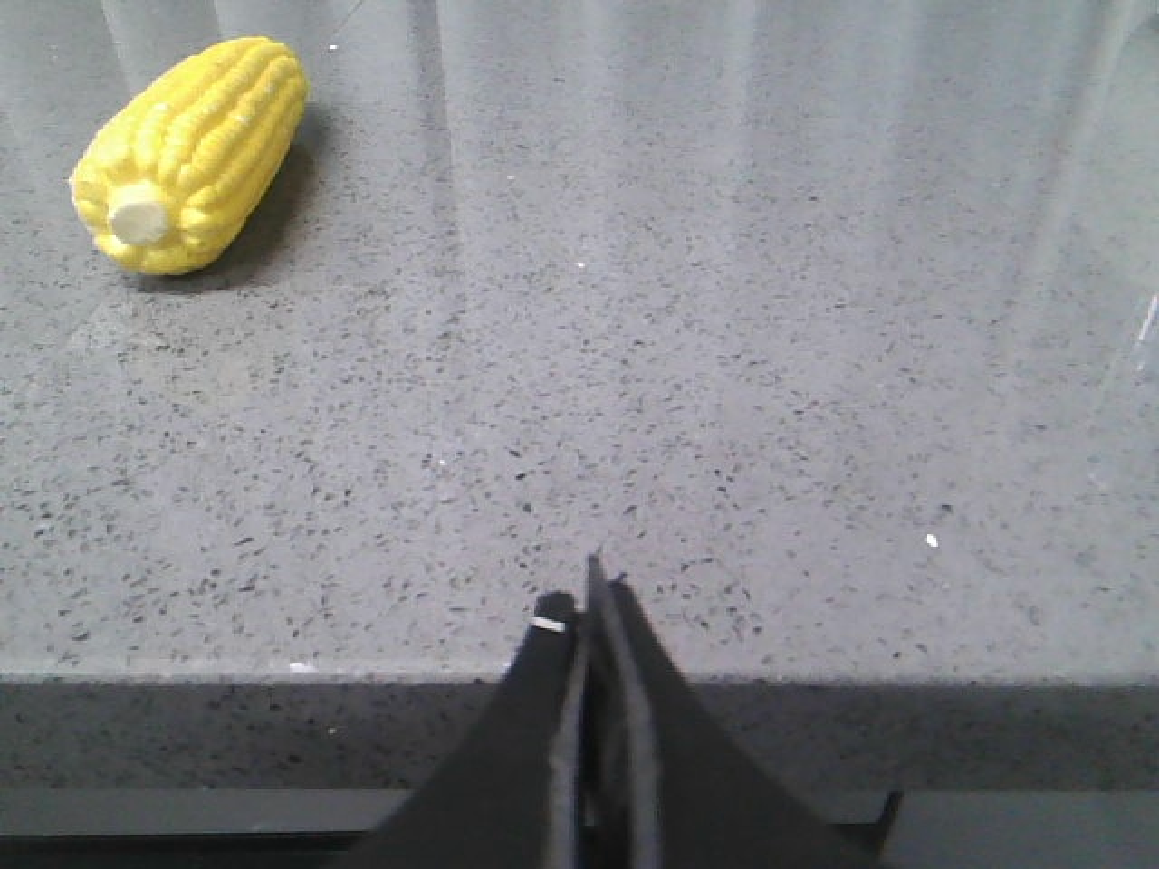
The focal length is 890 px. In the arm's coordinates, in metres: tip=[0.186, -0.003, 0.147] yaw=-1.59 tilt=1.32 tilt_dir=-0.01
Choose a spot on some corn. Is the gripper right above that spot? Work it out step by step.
Corn: pixel (191, 154)
Going straight down, the gripper lands at: (606, 844)
Offset right in the picture ≈ -0.118 m
Offset up in the picture ≈ 0.186 m
Picture right, in the arm's axes = (cos(yaw), sin(yaw)) = (cos(-1.59), sin(-1.59)) = (-0.019, -1.000)
Picture up, in the arm's axes = (-sin(yaw), cos(yaw)) = (1.000, -0.019)
Move = offset right × picture right + offset up × picture up = -0.118 × (-0.019, -1.000) + 0.186 × (1.000, -0.019) = (0.188, 0.114) m
Target = tip + move = (0.186, -0.003) + (0.188, 0.114) = (0.374, 0.111) m
Distance to move = √(0.188² + 0.114²) = 0.220 m
Lined up (within 0.02 m)? 0.220 ≥ 0.02, so no
